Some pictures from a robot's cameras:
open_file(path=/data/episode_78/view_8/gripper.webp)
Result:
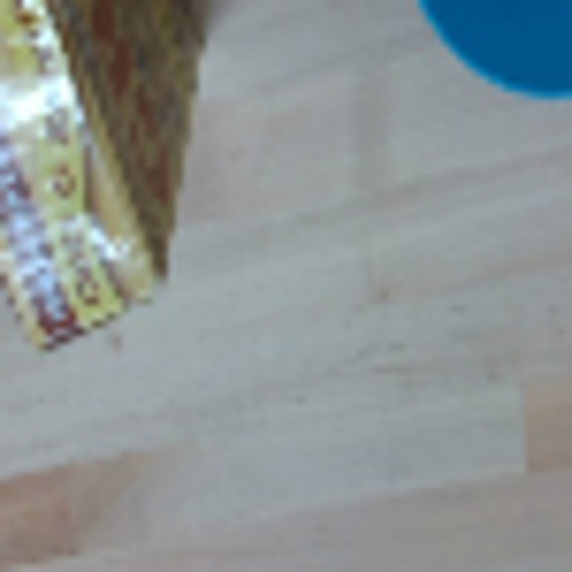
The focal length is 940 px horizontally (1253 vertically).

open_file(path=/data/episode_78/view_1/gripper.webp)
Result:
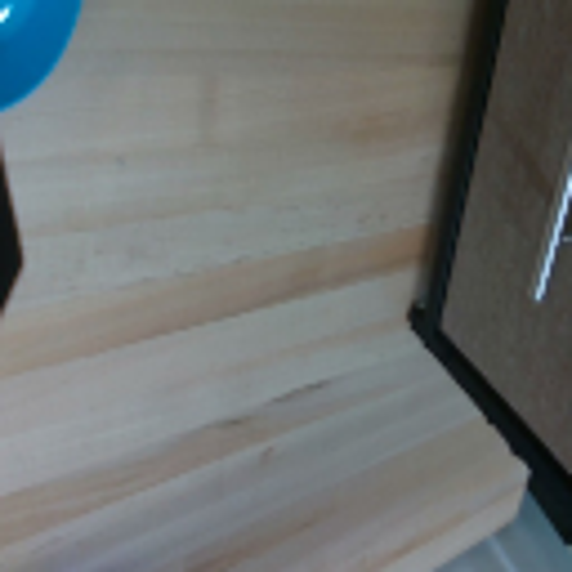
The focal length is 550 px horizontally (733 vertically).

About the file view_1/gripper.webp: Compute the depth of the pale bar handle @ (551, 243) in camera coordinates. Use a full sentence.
The distance between the lens and the pale bar handle @ (551, 243) is 437 mm.

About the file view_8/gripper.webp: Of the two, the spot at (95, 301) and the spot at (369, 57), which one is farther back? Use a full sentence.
As for the spot at (95, 301) and the spot at (369, 57), the farther away is the spot at (369, 57).

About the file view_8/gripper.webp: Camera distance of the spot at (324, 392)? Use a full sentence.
The camera sees the spot at (324, 392) at a depth of 408 mm.

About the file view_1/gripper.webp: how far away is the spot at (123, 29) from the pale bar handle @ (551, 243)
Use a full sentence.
Going straight from the pale bar handle @ (551, 243) to the spot at (123, 29) covers 337 mm.

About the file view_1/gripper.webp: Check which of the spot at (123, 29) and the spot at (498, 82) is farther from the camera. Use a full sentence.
Of the spot at (123, 29) and the spot at (498, 82), the one farther from the camera is the spot at (498, 82).

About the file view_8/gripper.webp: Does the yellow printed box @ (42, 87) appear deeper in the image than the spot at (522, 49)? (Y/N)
N

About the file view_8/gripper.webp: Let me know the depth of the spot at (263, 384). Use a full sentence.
The spot at (263, 384) sits 408 mm from the camera.

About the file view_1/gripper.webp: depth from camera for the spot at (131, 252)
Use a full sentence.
The range from the camera to the spot at (131, 252) is 405 mm.

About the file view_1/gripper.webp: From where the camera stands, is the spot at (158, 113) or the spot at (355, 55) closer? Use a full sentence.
In the comparison between the spot at (158, 113) and the spot at (355, 55), the closer to the camera is the spot at (158, 113).

